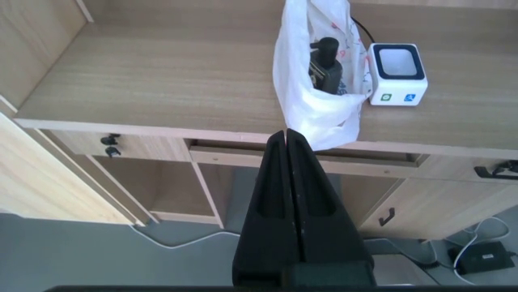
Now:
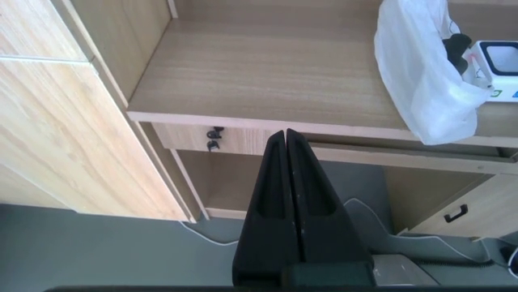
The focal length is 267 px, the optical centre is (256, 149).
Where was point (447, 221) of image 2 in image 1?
[381, 224]
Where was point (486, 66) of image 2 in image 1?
[375, 69]
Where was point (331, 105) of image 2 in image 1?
[221, 111]
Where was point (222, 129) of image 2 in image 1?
[119, 135]
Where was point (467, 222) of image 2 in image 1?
[403, 225]
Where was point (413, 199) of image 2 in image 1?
[356, 202]
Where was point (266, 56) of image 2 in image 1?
[170, 61]
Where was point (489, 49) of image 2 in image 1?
[382, 52]
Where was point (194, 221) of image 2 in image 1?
[142, 225]
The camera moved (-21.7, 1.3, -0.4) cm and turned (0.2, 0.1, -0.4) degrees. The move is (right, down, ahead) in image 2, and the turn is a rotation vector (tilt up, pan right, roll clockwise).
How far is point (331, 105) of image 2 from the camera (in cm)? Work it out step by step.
In image 1: (221, 111)
Lens distortion: small
With the camera's turn undone = (221, 111) rotated by (-0.2, -0.1, 0.4) degrees = (221, 112)
Parallax in x = 221 - 331 = -110 px
Pixels from centre = 221 - 256 = -35 px
Depth = (focal length · move right - pixels from centre · move ahead) / parallax = (267 · (-21.7) - (-35) · (-0.4)) / (-110) = (-5793.9 - 14) / (-110) = -5807.9 / (-110) = 52.8 cm
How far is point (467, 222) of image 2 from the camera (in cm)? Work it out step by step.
In image 1: (403, 225)
Lens distortion: small
With the camera's turn undone = (403, 225) rotated by (-0.2, -0.1, 0.4) degrees = (402, 227)
Parallax in x = 402 - 467 = -65 px
Pixels from centre = 402 - 256 = 146 px
Depth = (focal length · move right - pixels from centre · move ahead) / parallax = (267 · (-21.7) - 146 · (-0.4)) / (-65) = (-5793.9 - (-58.4)) / (-65) = -5735.5 / (-65) = 88.2 cm
